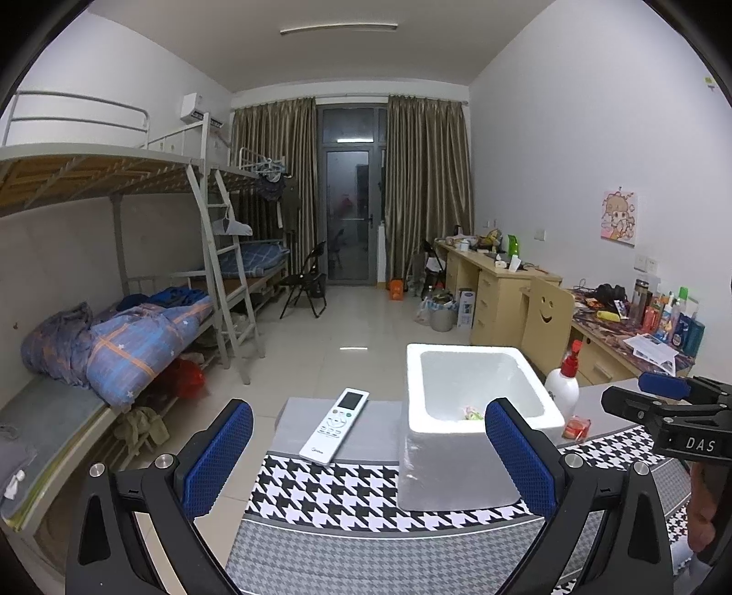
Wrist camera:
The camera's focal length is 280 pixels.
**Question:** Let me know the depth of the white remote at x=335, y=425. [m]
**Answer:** 0.438 m.

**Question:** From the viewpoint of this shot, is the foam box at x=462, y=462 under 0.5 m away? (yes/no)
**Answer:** Yes.

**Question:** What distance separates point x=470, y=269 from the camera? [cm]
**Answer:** 251.9 cm.

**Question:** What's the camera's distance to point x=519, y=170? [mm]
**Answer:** 2128 mm.

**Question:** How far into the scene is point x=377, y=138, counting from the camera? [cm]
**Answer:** 329.6 cm.

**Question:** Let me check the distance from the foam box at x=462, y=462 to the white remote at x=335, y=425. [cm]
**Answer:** 23.8 cm.

